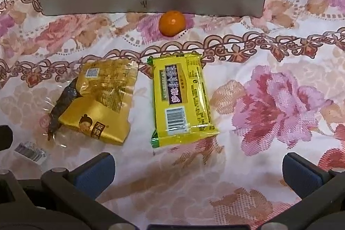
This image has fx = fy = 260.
> Distance of the gold pouch near (x=102, y=105) from the lens in cm? Leave out the unit.
21.5
> How wide is the yellow-green bar near (x=182, y=101), for grasping purposes in cm? Leave out the unit.
4.9
> Which lies at the greater depth: the metal tray near (x=154, y=5) or the flowered bedspread near (x=317, y=75)?
metal tray
> How far should the jaws open to grab the small orange fruit near (x=173, y=23) in cm? Leave out the unit.
3.6
